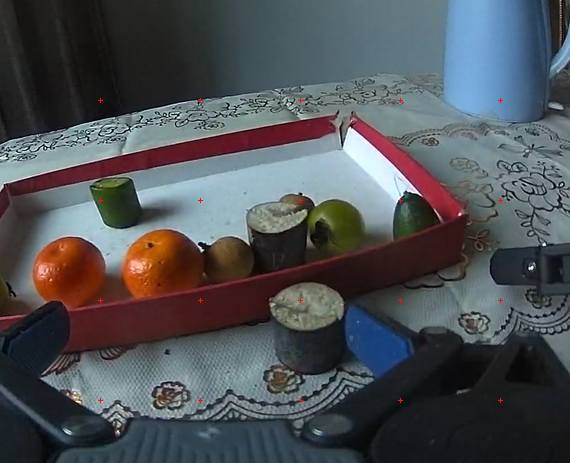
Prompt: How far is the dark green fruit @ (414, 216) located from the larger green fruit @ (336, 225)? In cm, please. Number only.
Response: 4.6

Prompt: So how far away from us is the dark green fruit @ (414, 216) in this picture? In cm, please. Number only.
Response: 23.3

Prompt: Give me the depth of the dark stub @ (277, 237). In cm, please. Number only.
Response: 22.9

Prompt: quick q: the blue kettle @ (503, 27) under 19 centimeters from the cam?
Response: no

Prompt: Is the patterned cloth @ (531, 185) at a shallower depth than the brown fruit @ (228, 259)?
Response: no

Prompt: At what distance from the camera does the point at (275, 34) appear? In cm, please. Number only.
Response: 103.0

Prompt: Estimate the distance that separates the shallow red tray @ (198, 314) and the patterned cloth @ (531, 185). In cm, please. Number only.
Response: 29.3

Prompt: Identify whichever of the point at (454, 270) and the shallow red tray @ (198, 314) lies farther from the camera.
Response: point at (454, 270)

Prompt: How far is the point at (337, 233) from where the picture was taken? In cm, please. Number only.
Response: 24.3

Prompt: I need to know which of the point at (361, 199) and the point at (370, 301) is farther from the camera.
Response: point at (361, 199)

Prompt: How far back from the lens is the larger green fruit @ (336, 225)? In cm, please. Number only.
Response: 24.4

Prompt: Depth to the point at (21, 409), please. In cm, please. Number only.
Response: 6.0

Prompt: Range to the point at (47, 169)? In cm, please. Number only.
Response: 39.8

